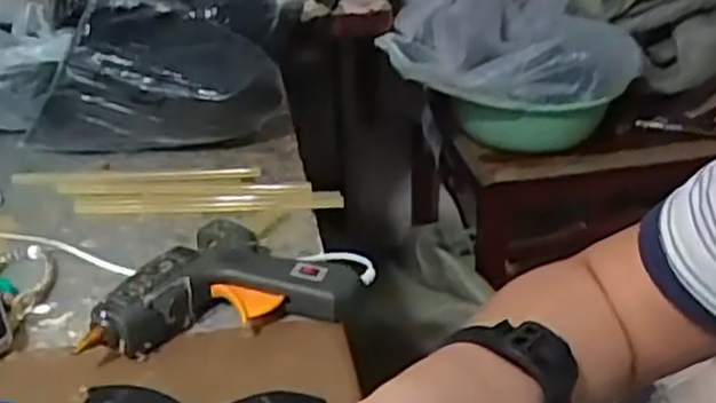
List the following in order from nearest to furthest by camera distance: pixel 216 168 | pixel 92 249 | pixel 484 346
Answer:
pixel 484 346 → pixel 92 249 → pixel 216 168

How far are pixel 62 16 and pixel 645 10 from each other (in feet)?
3.252

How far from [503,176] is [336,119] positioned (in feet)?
1.200

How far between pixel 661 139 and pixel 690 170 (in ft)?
0.267

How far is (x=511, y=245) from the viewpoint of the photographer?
1.362 m

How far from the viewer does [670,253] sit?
13.99 inches

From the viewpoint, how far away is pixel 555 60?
1164 millimetres

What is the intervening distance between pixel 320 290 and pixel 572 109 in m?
0.761

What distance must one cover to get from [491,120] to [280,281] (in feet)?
2.223

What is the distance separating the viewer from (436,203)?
1987 mm

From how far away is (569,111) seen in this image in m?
1.231

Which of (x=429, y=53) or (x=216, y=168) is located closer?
(x=216, y=168)

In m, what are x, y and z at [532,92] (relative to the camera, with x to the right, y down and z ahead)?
(0.270, -0.169, 1.178)

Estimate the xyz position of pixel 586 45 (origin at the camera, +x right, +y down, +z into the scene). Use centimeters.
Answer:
(35.1, -24.0, 117.2)

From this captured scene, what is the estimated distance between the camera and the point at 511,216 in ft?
4.296

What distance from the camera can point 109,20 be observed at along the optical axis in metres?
0.851

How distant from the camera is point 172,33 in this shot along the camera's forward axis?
862 millimetres

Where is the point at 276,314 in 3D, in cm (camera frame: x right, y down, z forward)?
(-6.4, 8.9, 59.9)

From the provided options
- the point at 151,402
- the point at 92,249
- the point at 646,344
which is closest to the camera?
the point at 646,344

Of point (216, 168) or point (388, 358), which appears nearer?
point (216, 168)

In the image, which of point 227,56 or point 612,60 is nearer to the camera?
point 227,56

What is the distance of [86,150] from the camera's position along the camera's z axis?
2.865 ft

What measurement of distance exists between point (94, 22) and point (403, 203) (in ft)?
3.604
